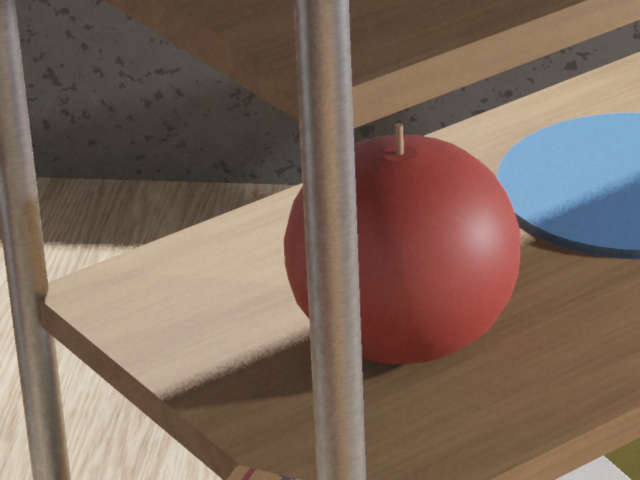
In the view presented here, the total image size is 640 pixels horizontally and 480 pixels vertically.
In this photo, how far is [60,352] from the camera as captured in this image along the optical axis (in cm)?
107.5

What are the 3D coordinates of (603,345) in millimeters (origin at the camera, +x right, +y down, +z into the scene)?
(95, 35, 768)

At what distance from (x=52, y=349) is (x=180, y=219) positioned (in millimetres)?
358

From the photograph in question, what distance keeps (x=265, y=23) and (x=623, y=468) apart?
339mm

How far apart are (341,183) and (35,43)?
0.596 metres

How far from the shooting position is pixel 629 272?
807mm

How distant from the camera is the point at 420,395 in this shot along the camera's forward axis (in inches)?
29.43

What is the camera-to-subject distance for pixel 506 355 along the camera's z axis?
76.6 cm

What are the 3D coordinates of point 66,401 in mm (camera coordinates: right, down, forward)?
(-115, 73, 1040)

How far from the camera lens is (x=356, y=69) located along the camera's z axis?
616 millimetres

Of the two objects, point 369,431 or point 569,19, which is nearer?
point 569,19

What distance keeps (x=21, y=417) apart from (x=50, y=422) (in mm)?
200

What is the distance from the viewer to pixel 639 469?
912mm

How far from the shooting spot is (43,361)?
82.1 cm

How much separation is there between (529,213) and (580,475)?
0.097 m

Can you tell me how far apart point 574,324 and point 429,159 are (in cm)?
8.6

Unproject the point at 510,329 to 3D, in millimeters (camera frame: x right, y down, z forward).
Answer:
(65, 30, 779)

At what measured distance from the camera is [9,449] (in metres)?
1.010

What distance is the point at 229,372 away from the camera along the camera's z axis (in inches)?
30.06

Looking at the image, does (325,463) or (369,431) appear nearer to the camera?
(325,463)

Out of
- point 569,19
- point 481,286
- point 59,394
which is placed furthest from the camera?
point 59,394

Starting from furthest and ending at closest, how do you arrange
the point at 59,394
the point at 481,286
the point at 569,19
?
the point at 59,394
the point at 481,286
the point at 569,19
